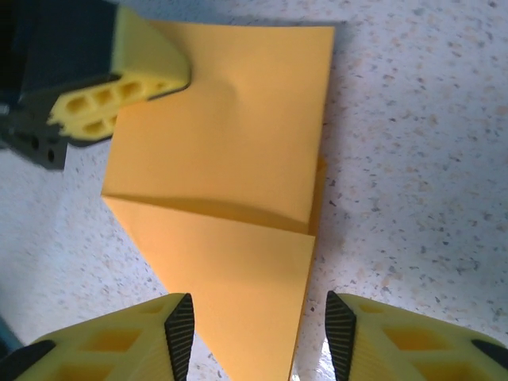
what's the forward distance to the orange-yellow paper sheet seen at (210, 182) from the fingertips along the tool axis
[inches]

2.6

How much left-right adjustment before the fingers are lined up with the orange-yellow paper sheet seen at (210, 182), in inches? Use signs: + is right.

-0.9

